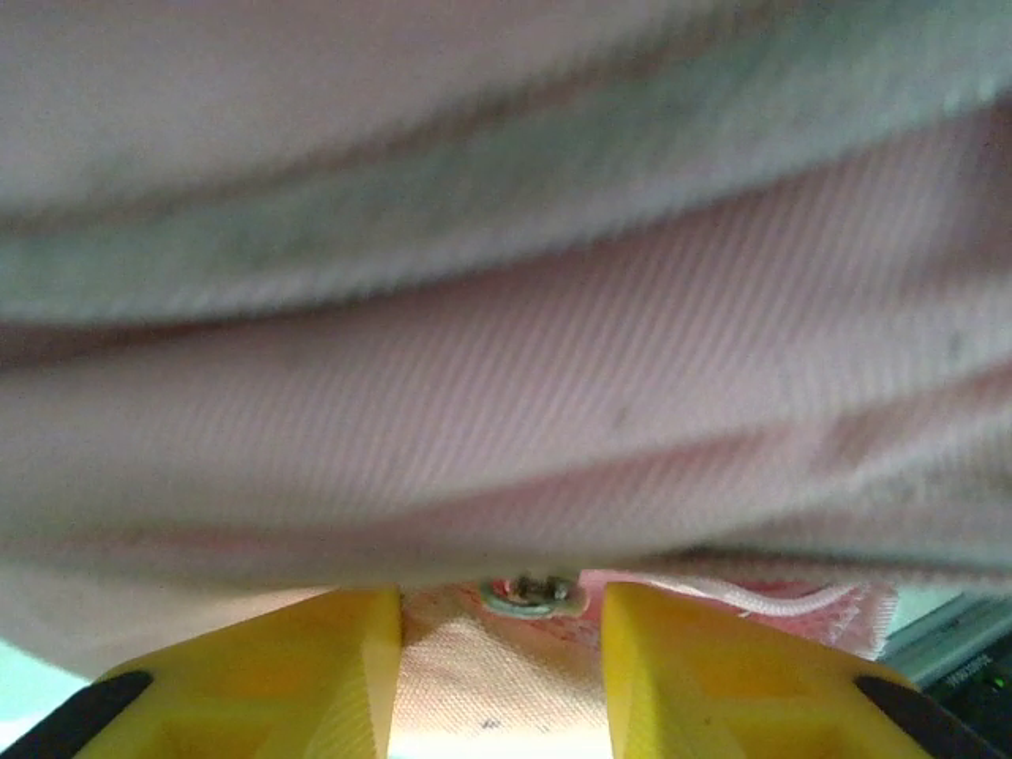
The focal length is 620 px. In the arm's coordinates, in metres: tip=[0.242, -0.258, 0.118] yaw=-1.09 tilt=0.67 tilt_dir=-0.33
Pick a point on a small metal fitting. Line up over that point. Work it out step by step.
Small metal fitting: at (530, 592)
Spot straight below the gripper: (500, 611)
Error right in the image ≈ 0.001 m
Error up in the image ≈ 0.005 m
Image right, in the arm's axes = (cos(yaw), sin(yaw)) = (cos(-1.09), sin(-1.09)) = (0.462, -0.887)
Image up, in the arm's axes = (-sin(yaw), cos(yaw)) = (0.887, 0.462)
Move = error right × image right + error up × image up = 0.001 × (0.462, -0.887) + 0.005 × (0.887, 0.462) = (0.005, 0.001) m
Target = tip + move = (0.242, -0.258) + (0.005, 0.001) = (0.247, -0.257) m
Length of the move = √(0.005² + 0.001²) = 0.005 m
Lined up before moving (within 0.02 m)? 0.005 < 0.02, so yes
